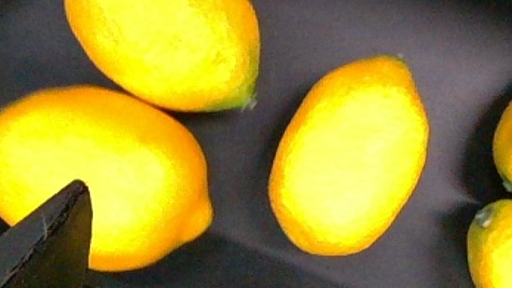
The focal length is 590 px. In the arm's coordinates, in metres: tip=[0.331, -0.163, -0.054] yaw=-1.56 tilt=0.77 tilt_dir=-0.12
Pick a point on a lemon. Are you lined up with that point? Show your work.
Lemon: pixel (348, 151)
Going straight down, the gripper lands at: (254, 209)
Offset right in the image ~ 0.028 m
Offset up in the image ~ 0.021 m
Image right, in the arm's axes = (cos(yaw), sin(yaw)) = (cos(-1.56), sin(-1.56)) = (0.011, -1.000)
Image up, in the arm's axes = (-sin(yaw), cos(yaw)) = (1.000, 0.011)
Move = offset right * image right + offset up * image up = 0.028 * (0.011, -1.000) + 0.021 * (1.000, 0.011) = (0.021, -0.028) m
New position = tip + move = (0.331, -0.163) + (0.021, -0.028) = (0.352, -0.191) m
Length of the move = sqrt(0.021**2 + (-0.028)**2) = 0.035 m
Lined up (within 0.02 m)? 0.035 >= 0.02, so no
